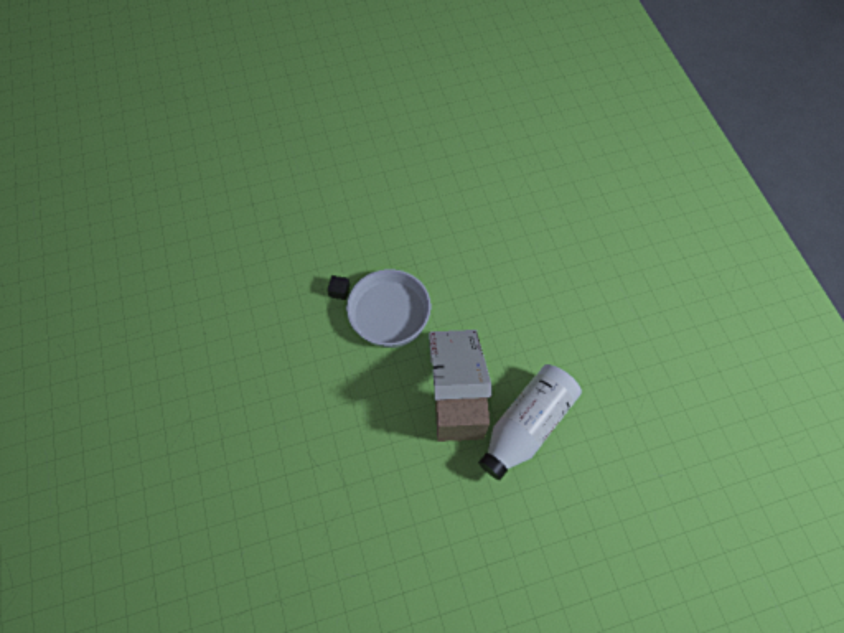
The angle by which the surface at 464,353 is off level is 42°.
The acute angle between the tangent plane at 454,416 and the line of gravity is 88°.
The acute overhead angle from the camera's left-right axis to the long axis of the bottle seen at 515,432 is 50°.
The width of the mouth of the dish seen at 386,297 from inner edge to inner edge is 95 millimeters.
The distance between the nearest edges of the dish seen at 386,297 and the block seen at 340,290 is 8 millimeters.
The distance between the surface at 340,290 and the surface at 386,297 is 58 millimeters.
